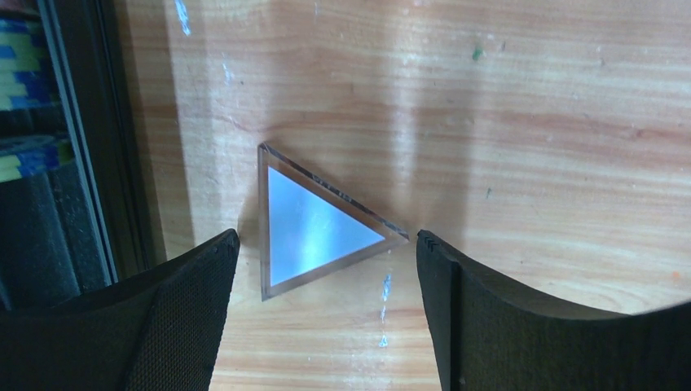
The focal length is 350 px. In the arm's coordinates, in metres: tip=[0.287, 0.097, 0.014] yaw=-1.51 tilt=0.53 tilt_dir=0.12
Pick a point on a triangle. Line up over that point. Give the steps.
Triangle: at (323, 232)
Going straight down, the gripper lands at: (329, 236)
Error right in the image ≈ -0.003 m
Error up in the image ≈ 0.002 m
Image right, in the arm's axes = (cos(yaw), sin(yaw)) = (cos(-1.51), sin(-1.51)) = (0.061, -0.998)
Image up, in the arm's axes = (-sin(yaw), cos(yaw)) = (0.998, 0.061)
Move = error right × image right + error up × image up = -0.003 × (0.061, -0.998) + 0.002 × (0.998, 0.061) = (0.002, 0.003) m
Target = tip + move = (0.287, 0.097) + (0.002, 0.003) = (0.289, 0.100) m
Length of the move = √(0.002² + 0.003²) = 0.004 m
Lined up already (within 0.02 m)? 0.004 < 0.02, so yes
